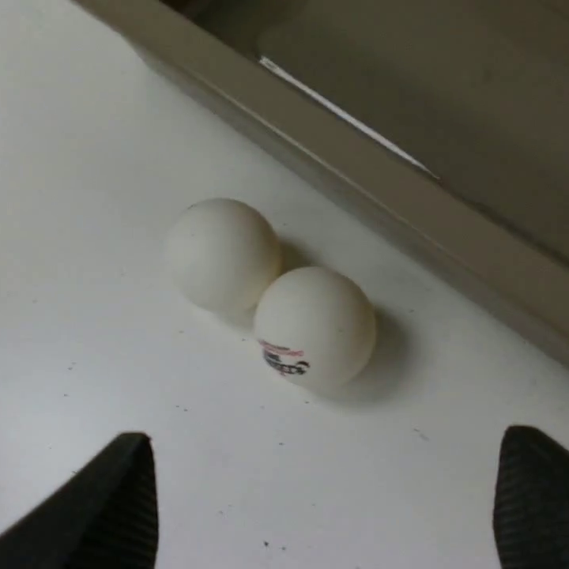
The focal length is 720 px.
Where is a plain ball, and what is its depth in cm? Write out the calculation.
Position in the image: (222, 254)
Edge pixels: (174, 223), (269, 285)
Apparent span = sqrt((269 - 174)**2 + (285 - 223)**2) = 113 px
True span ~ 3.9 cm
Depth = focal length * true span / apparent span = 720 * 3.9 / 113 = 24.8 cm
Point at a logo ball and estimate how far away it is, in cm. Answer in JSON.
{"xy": [314, 328], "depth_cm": 22.3}
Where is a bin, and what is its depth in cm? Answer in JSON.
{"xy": [451, 254], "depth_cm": 17.3}
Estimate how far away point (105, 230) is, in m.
0.284
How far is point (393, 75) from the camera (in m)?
0.306
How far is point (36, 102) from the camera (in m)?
0.312
